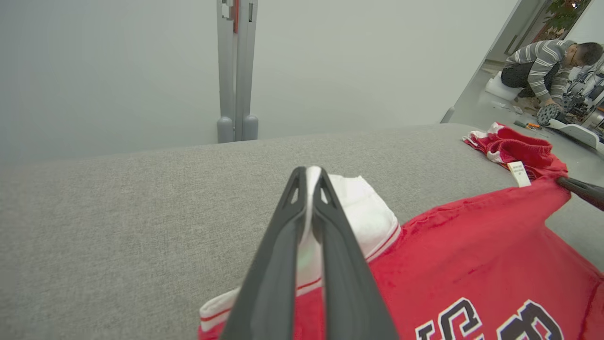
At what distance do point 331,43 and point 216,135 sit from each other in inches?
15.28

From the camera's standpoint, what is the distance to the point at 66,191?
0.679ft

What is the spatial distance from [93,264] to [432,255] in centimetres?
27.9

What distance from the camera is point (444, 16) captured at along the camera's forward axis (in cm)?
68.9

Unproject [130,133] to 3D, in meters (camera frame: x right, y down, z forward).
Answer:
(-0.391, -0.065, 0.514)

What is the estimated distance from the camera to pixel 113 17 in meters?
0.379

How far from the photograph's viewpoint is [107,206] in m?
0.201

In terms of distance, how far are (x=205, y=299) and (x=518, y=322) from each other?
26.1cm

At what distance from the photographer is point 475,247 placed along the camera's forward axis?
8.89 inches

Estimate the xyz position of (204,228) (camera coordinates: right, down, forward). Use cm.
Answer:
(-8.6, 5.8, 20.0)

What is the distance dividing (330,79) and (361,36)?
0.135m

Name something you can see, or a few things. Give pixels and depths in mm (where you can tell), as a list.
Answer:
- grey metal post [236,70]: 536 mm
- person [542,70]

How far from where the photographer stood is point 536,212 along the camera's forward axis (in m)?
0.267

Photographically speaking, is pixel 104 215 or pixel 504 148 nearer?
pixel 104 215

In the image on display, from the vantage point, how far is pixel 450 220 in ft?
0.796

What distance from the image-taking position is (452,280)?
0.202 metres

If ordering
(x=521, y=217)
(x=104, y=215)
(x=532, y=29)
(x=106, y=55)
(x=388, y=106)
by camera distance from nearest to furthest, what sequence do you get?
(x=104, y=215) < (x=521, y=217) < (x=106, y=55) < (x=388, y=106) < (x=532, y=29)

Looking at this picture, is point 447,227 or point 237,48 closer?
point 447,227
